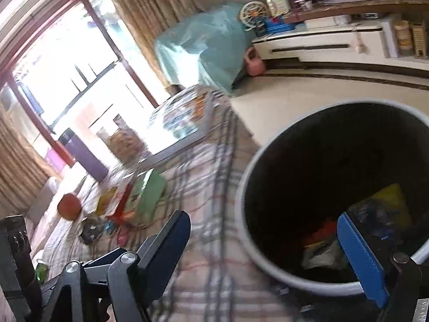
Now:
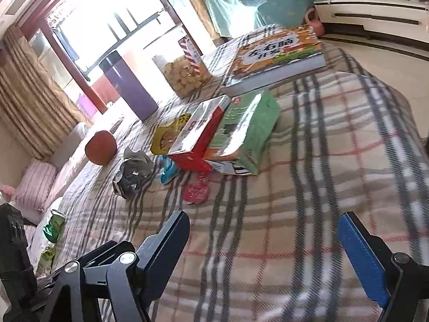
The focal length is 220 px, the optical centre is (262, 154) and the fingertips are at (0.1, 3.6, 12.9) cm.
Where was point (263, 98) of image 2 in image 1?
[151, 176]
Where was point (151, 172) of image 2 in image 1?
[102, 226]
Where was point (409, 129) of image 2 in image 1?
[228, 191]
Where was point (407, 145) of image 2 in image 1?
[214, 205]
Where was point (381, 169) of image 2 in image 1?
[199, 222]
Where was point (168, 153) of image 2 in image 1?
[105, 215]
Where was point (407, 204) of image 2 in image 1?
[204, 245]
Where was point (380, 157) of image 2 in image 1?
[201, 214]
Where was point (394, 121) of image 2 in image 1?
[214, 187]
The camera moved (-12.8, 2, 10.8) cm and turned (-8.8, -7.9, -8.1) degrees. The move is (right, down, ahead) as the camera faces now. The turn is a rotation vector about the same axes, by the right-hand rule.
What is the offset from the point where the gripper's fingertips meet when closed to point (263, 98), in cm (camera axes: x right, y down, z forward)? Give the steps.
In image 1: (151, 176)
Lens distortion: too large to triangulate
Estimated depth ≈ 21.7 cm
Right of the camera = (x − centre x) × depth / focal length = (263 − 262) × 21.7 / 220 = 0.1 cm
Down from the camera = (y − centre y) × depth / focal length = (98 − 154) × 21.7 / 220 = -5.5 cm
From the fingertips = (right, down, depth) − fingertips = (0.1, -5.5, 21.7) − (0.1, 3.6, 12.9) = (0.0, -9.1, 8.8) cm
Between the fingers? no
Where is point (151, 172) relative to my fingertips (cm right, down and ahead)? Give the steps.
In image 1: (102, 226)
Lens distortion: too large to triangulate
Estimated depth ≈ 29.8 cm
Right of the camera ≈ -16.5 cm
Down from the camera ≈ 2.8 cm
From the fingertips = (right, down, depth) − fingertips = (-16.5, 2.8, 29.8) − (0.1, 3.6, 12.9) = (-16.6, -0.8, 16.9) cm
Between the fingers? no
